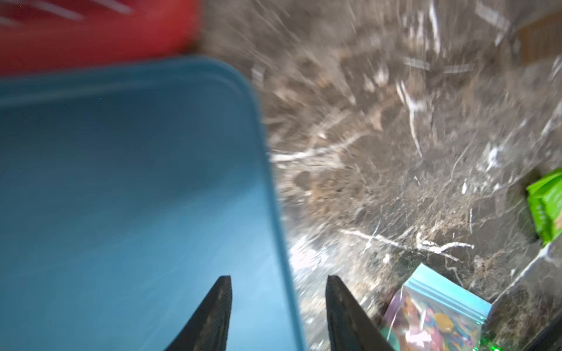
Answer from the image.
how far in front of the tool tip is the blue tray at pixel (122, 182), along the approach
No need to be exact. 0.06 metres
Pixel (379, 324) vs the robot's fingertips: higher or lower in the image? lower
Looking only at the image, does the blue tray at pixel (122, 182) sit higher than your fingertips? yes
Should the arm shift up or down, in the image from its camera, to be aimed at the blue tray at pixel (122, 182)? up
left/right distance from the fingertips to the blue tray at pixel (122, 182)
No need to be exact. 0.11 metres left
